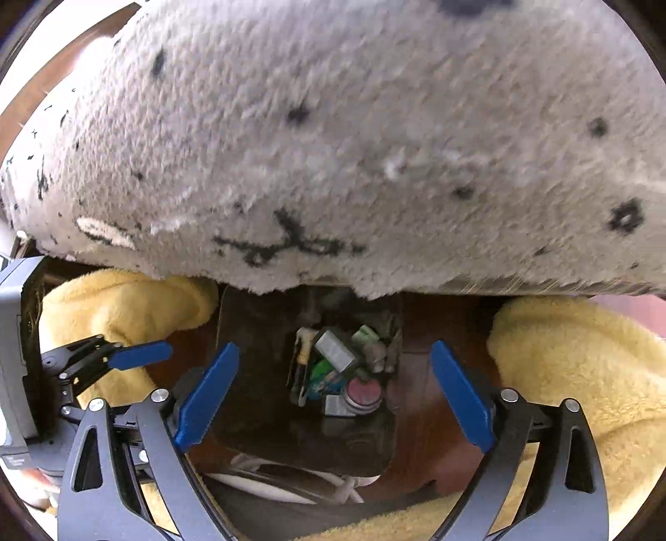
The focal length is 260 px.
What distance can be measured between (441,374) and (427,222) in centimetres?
6.6

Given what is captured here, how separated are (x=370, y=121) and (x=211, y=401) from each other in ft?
0.356

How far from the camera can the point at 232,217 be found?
12.8 cm

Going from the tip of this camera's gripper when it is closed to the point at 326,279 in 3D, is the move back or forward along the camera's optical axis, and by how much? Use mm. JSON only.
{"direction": "forward", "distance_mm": 61}

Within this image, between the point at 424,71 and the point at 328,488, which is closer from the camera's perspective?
the point at 424,71

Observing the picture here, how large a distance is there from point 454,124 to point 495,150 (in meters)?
0.017

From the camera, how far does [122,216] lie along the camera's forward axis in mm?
137

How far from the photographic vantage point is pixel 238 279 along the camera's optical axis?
8.23 inches

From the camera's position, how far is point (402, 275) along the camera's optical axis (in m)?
0.143

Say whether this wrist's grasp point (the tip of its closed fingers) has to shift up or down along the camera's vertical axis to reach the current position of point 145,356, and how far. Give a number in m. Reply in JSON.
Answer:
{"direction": "down", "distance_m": 0.030}

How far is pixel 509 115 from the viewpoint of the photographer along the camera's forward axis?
0.051 metres

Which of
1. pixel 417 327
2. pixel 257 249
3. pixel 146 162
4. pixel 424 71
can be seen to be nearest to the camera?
pixel 424 71

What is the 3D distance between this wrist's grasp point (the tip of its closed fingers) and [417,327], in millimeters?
305

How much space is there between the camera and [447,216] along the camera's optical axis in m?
0.098

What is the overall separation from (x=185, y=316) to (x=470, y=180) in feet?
1.482

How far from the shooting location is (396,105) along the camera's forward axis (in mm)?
61

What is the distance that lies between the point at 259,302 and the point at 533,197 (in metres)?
0.315

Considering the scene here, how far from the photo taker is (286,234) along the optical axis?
0.447 ft

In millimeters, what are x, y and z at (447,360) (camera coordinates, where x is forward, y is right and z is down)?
(94, 48, 36)

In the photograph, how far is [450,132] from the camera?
0.210 ft

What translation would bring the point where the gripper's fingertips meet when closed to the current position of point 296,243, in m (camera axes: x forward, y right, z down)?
(0.013, -0.021, -0.054)

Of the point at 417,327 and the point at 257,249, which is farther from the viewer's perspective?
the point at 417,327

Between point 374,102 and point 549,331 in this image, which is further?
point 549,331

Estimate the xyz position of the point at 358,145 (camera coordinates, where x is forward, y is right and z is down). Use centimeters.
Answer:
(7.7, 0.8, -4.2)

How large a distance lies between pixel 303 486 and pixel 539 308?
1.214 ft

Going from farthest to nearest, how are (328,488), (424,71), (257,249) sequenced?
(328,488), (257,249), (424,71)

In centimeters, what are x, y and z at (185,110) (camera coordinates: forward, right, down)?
(6.9, -5.4, -6.1)
